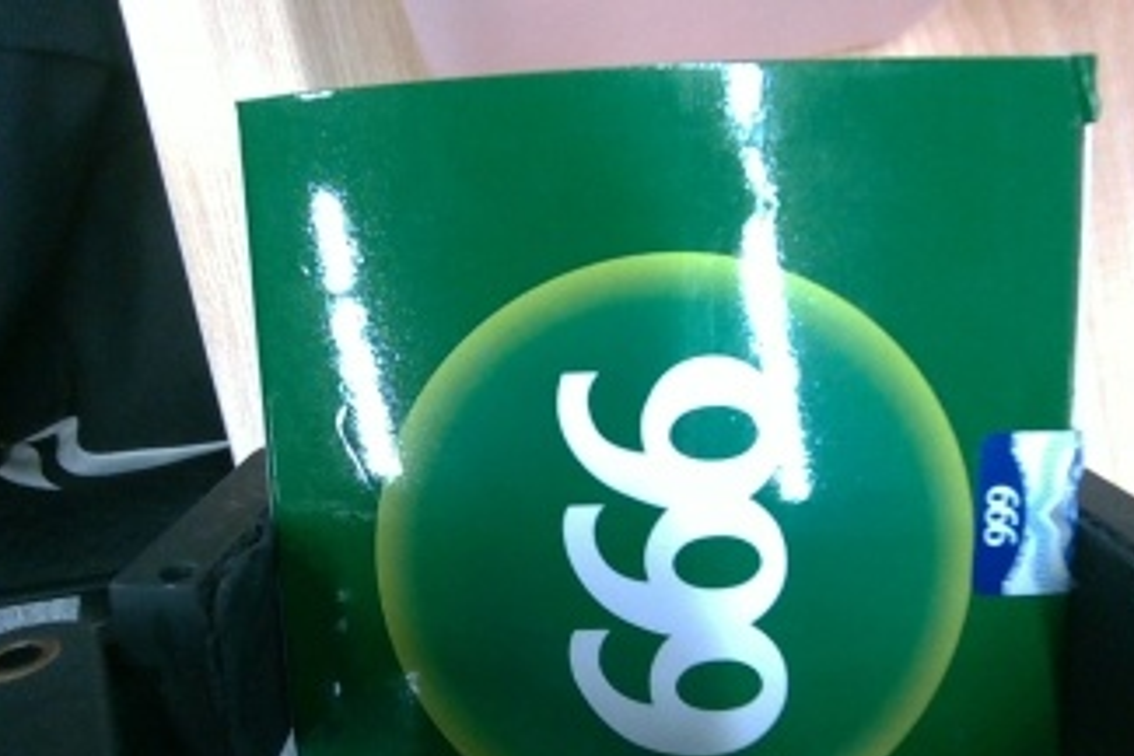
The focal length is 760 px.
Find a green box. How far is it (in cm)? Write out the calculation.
Position in the image: (666, 299)
Endpoints: (271, 448), (1072, 448)
Span in the image = 1072 - 271 = 801 px
Physical span: about 7.5 cm
Distance from the camera = focal length * physical span / span in the image = 760 * 7.5 / 801 = 7.1 cm
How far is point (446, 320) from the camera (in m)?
0.069
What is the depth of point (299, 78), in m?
0.217
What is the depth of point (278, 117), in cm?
6.8
